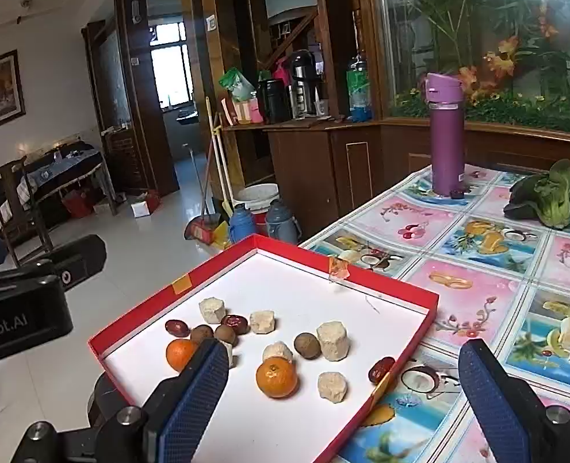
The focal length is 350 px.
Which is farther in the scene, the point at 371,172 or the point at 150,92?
the point at 150,92

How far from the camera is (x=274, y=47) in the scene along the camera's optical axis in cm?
217.0

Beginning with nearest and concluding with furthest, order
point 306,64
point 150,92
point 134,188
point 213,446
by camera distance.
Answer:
point 213,446, point 306,64, point 150,92, point 134,188

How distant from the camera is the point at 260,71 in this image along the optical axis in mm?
2163

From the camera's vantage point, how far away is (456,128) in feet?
1.774

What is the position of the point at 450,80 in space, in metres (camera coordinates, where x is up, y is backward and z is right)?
(0.256, -0.503, 0.264)

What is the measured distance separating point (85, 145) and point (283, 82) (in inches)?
139.84

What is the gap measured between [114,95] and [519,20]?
4465 millimetres

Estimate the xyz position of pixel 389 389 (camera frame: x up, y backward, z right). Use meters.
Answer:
(-0.131, -0.261, 0.083)

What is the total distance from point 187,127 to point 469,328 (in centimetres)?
477.7

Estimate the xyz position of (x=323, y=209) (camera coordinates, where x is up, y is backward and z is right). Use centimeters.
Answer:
(11.0, -180.4, 19.6)

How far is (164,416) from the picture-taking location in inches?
3.11

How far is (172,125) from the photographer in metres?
4.435

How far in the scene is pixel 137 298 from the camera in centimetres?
190.4

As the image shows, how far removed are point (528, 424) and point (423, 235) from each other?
442 millimetres

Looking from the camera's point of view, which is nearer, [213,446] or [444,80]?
[213,446]

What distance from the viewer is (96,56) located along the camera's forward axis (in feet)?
13.026

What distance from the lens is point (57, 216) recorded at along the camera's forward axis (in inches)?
139.20

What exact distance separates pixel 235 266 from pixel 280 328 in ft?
0.462

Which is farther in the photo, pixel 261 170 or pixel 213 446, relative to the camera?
pixel 261 170

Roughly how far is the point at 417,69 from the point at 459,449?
5.058ft

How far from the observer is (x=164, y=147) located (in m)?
3.633

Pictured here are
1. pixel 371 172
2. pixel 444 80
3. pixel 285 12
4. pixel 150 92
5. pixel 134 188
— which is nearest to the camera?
pixel 444 80
